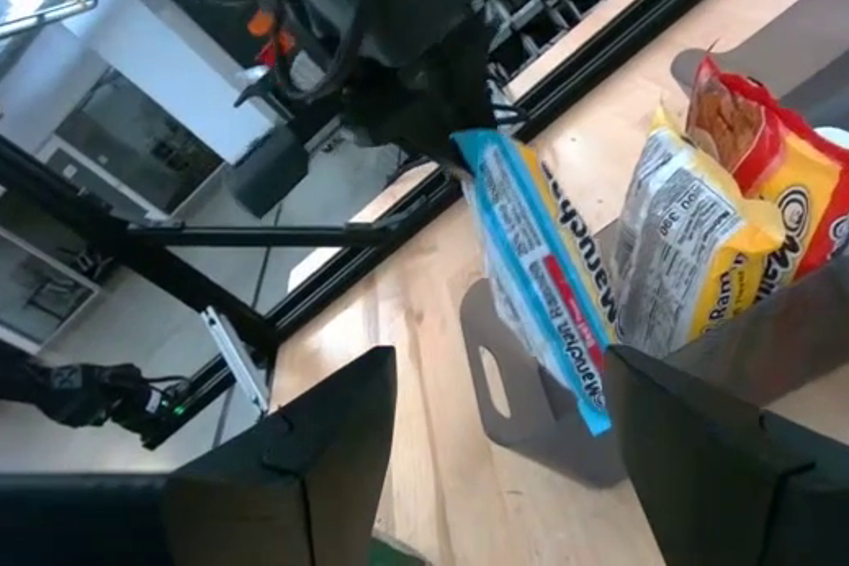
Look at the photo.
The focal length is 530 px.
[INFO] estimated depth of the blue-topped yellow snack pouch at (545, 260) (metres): 0.226
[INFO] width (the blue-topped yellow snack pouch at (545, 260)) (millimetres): 51
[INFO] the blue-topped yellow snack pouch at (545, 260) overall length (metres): 0.140
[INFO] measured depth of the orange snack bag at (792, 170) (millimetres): 217
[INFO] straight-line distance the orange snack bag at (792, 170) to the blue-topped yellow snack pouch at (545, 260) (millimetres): 108
